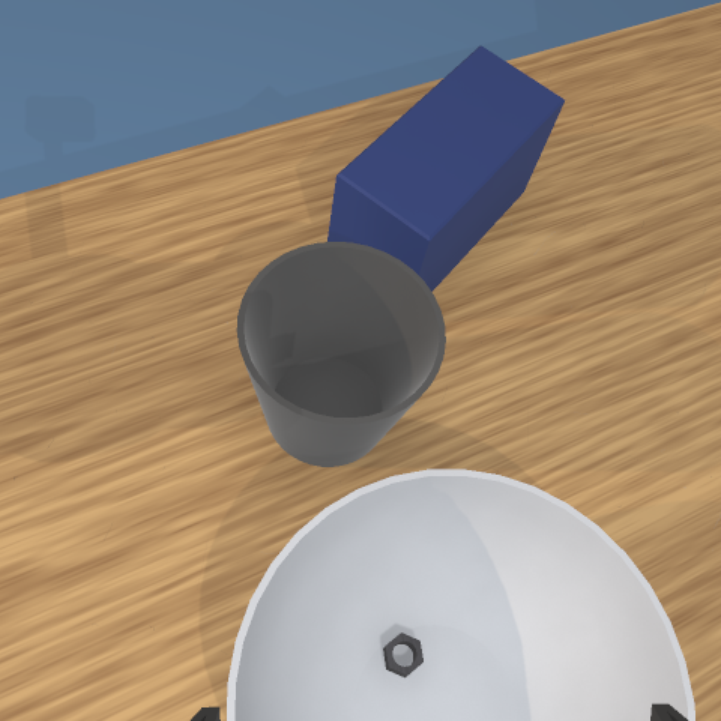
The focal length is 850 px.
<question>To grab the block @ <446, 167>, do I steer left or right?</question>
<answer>right</answer>
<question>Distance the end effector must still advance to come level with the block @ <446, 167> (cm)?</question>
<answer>31.7</answer>
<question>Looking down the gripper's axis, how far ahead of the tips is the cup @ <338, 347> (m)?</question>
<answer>0.316</answer>
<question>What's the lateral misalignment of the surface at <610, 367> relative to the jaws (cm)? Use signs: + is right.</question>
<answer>12.4</answer>
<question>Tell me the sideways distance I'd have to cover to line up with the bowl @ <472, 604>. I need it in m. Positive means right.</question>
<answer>0.037</answer>
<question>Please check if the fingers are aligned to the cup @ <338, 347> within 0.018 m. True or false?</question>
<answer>False</answer>
